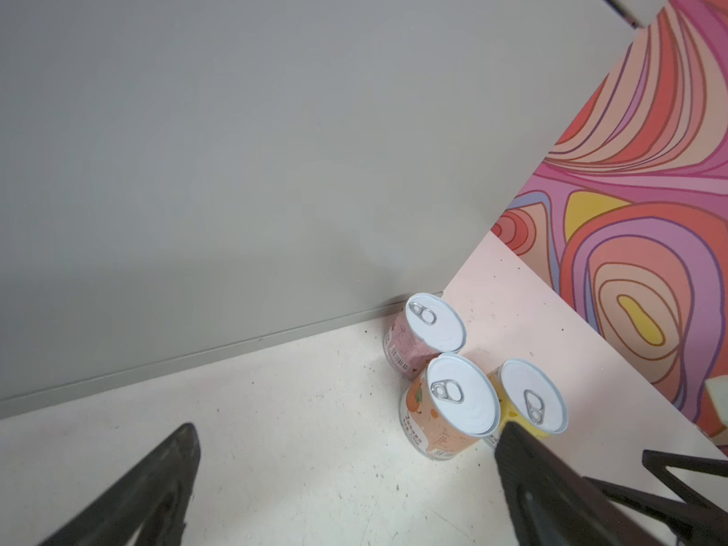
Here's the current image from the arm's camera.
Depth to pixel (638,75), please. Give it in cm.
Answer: Maybe 53.9 cm.
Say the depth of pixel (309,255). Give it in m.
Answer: That's 0.244 m.
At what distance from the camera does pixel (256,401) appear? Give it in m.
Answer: Roughly 0.274 m from the viewpoint.
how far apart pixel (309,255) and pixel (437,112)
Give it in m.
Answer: ~0.134 m
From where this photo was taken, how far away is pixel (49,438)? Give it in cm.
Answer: It's roughly 20.4 cm from the lens.
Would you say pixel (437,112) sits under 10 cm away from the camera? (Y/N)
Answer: N
